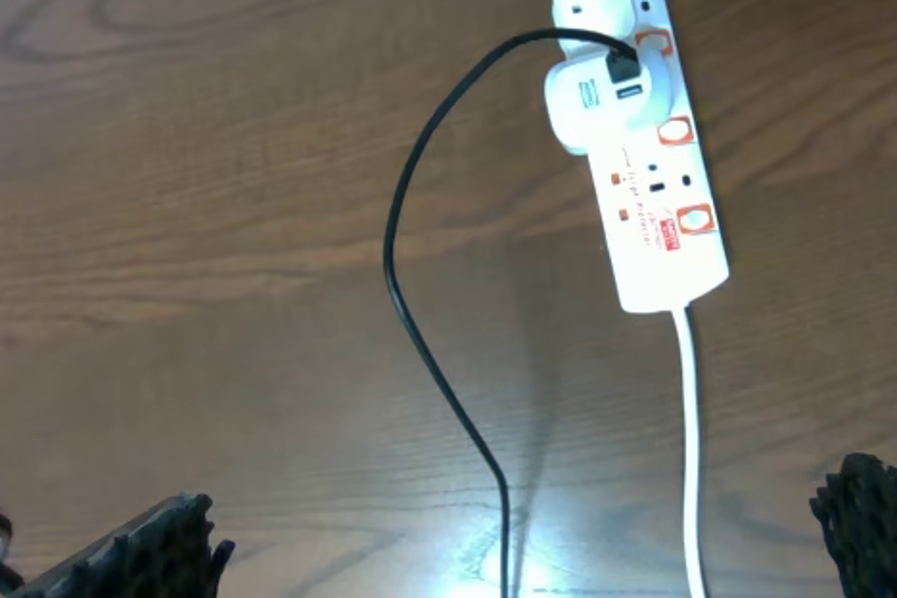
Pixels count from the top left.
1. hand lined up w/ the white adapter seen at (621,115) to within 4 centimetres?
No.
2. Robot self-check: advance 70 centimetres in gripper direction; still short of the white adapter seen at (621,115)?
No.
